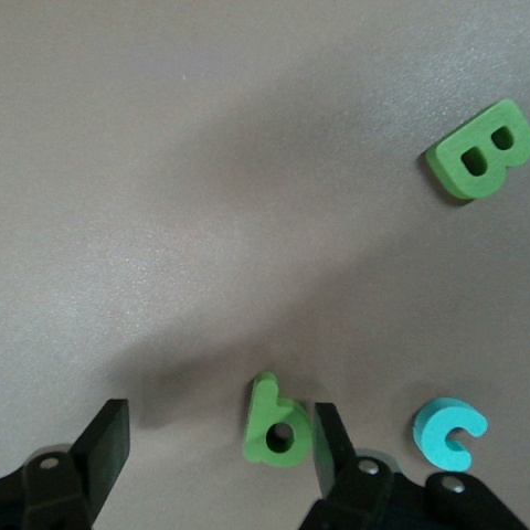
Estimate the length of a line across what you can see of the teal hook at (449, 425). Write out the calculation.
Actual span ≈ 2.5 cm
Edge pixels: (432, 464), (461, 400)
Apparent span = √((461 - 432)² + (464 - 400)²) = 70 px
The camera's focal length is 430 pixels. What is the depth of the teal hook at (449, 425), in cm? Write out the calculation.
Distance = focal length × actual span / apparent span = 430 × 2.5 / 70 = 15.4 cm
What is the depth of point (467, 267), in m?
0.156
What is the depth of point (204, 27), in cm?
14.9
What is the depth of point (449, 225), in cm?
15.5
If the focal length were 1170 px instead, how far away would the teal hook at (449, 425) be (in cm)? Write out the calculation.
Distance = focal length × actual span / apparent span = 1170 × 2.5 / 70 = 41.8 cm
